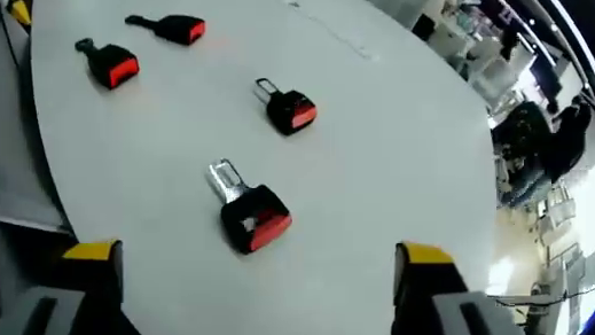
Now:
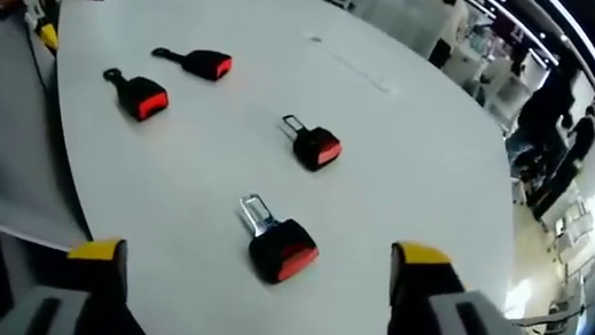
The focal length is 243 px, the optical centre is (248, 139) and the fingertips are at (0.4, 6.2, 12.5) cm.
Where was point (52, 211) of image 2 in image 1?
[26, 189]
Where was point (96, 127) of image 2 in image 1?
[68, 100]
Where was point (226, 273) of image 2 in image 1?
[197, 243]
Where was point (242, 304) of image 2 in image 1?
[215, 277]
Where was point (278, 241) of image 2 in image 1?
[249, 208]
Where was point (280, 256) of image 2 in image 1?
[252, 224]
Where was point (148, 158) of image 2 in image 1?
[118, 127]
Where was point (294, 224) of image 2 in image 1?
[265, 190]
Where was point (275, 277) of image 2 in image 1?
[248, 246]
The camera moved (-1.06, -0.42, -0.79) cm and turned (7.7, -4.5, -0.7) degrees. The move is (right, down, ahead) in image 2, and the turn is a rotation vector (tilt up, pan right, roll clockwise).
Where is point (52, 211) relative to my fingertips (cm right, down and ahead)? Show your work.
Same point in image 1: (26, 189)
Lens distortion: too large to triangulate
Depth by eye: about 17.2 cm
Right of the camera: about -19.2 cm
Down from the camera: about 7.1 cm
From the fingertips = (right, down, depth) - fingertips = (-19.2, 7.1, 17.2) - (0.4, 6.2, 12.5) = (-19.6, 0.9, 4.7) cm
Between the fingers? no
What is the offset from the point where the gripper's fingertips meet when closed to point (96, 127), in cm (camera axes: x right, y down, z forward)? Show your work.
Same point in image 1: (68, 100)
Lens distortion: too large to triangulate
Depth by eye: about 27.1 cm
Right of the camera: about -19.6 cm
Down from the camera: about -1.5 cm
From the fingertips = (right, down, depth) - fingertips = (-19.6, -1.5, 27.1) - (0.4, 6.2, 12.5) = (-20.0, -7.7, 14.6) cm
Between the fingers? no
